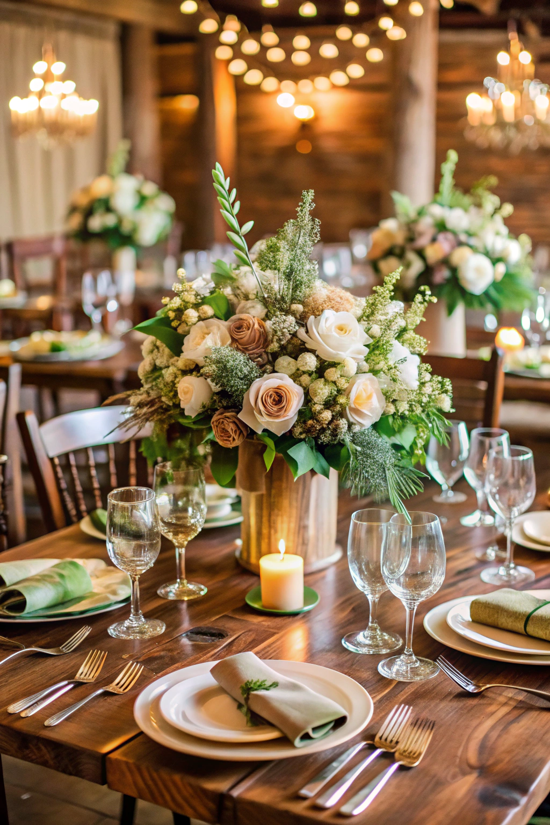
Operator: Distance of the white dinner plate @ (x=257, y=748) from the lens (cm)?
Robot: About 146.8cm from the camera.
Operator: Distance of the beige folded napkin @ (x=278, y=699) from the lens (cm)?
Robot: About 151.0cm from the camera.
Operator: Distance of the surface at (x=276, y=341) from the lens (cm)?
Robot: About 185.3cm from the camera.
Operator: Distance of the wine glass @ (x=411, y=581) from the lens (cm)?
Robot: About 164.3cm from the camera.
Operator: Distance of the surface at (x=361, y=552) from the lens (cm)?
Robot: About 167.7cm from the camera.
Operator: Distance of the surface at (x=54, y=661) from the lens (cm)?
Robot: About 169.7cm from the camera.
